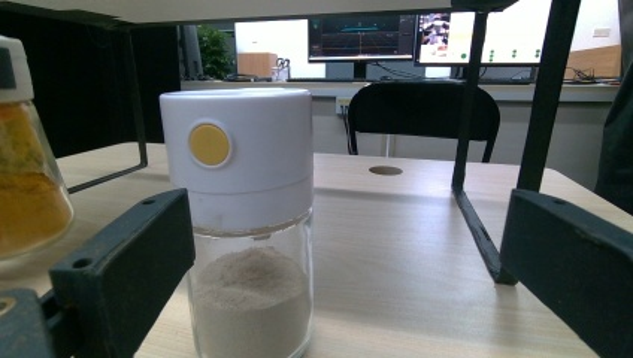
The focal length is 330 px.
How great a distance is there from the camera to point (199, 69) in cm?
223.2

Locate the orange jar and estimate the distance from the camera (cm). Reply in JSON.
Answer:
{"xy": [23, 185], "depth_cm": 21.9}

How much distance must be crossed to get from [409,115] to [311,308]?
0.907 meters

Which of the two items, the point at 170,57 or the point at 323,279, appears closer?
the point at 323,279

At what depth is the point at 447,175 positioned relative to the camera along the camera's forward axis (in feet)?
1.675

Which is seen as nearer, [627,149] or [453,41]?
[627,149]

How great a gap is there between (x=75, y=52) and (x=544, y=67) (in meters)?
1.690

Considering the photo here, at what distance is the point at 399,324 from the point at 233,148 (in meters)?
0.152

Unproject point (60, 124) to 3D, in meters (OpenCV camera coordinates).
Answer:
(-1.047, -0.225, 1.320)

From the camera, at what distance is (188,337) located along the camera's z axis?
0.187 meters

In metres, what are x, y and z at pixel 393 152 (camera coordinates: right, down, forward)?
(0.394, -0.133, 1.634)

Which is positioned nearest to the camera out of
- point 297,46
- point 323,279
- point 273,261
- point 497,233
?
point 273,261

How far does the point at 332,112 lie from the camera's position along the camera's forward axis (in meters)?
1.628

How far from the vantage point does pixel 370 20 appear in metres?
1.795

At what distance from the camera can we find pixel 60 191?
0.796 feet

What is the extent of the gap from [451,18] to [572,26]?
1706 mm

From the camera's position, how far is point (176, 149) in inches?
4.89

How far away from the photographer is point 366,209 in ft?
1.218
